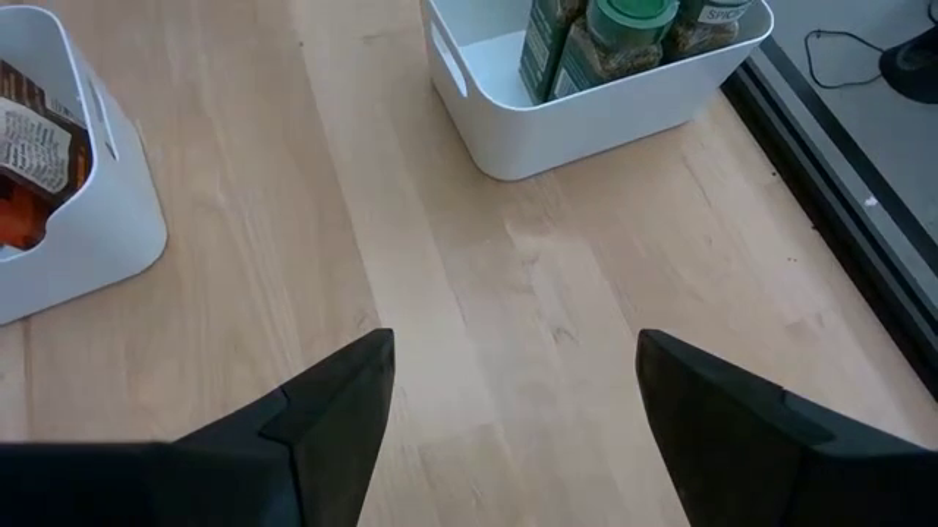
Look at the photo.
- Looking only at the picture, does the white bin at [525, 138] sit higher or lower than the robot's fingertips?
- higher
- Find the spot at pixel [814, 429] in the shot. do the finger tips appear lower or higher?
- higher
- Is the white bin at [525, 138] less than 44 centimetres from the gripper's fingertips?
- yes
